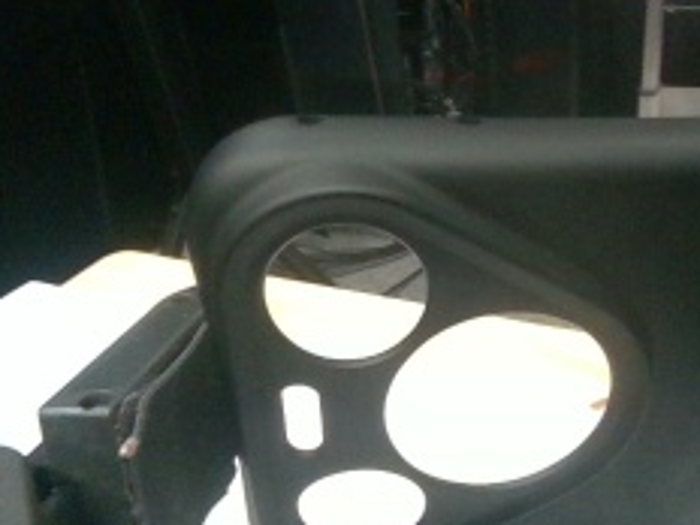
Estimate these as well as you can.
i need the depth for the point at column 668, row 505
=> 87 mm
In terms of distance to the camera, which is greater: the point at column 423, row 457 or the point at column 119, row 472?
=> the point at column 423, row 457
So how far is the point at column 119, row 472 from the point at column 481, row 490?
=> 45 mm
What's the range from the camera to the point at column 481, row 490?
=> 86 mm
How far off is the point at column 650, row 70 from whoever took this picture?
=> 1443 mm
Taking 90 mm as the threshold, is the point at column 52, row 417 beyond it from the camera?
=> nope
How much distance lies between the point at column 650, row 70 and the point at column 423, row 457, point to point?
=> 1358 mm
